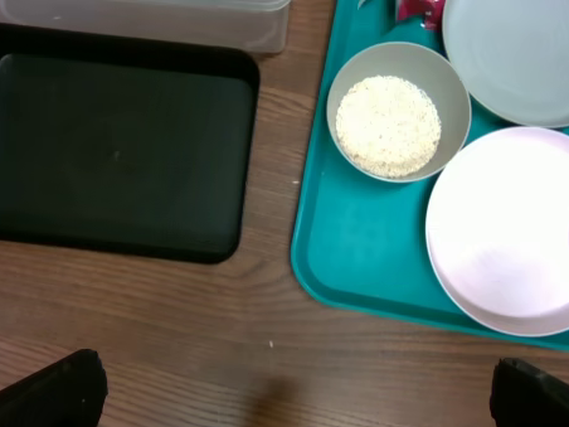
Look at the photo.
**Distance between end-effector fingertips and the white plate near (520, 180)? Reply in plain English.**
Right now, the white plate near (520, 180) is 36 centimetres from the gripper tips.

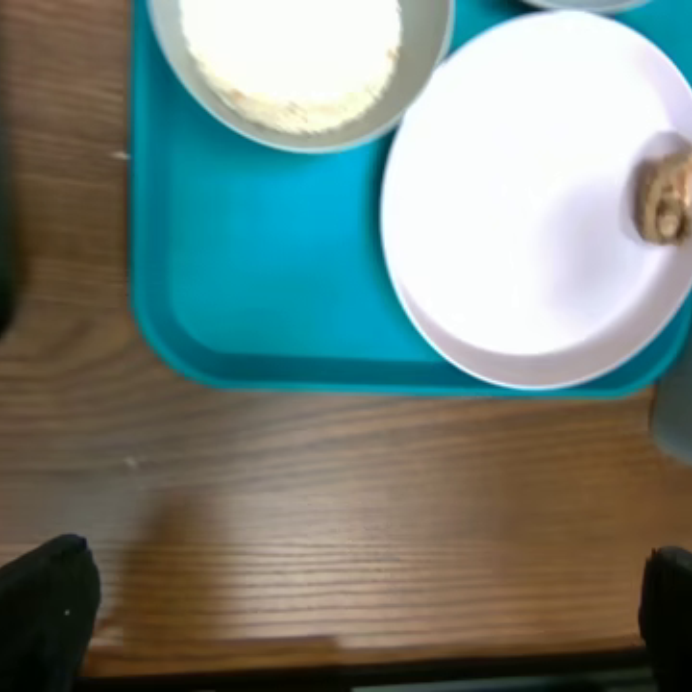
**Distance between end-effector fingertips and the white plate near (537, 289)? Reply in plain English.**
Right now, the white plate near (537, 289) is 27 centimetres from the gripper tips.

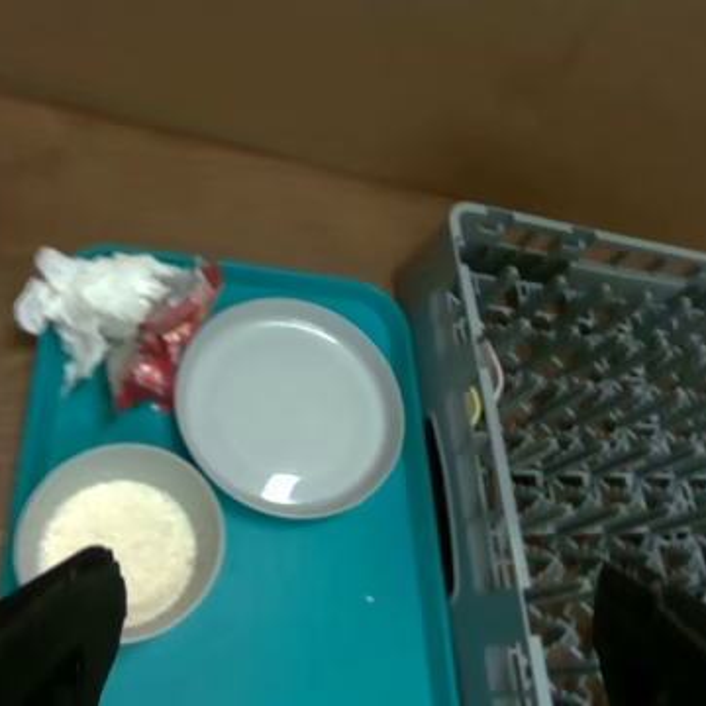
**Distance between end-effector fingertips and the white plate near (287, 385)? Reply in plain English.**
Right now, the white plate near (287, 385) is 44 centimetres from the gripper tips.

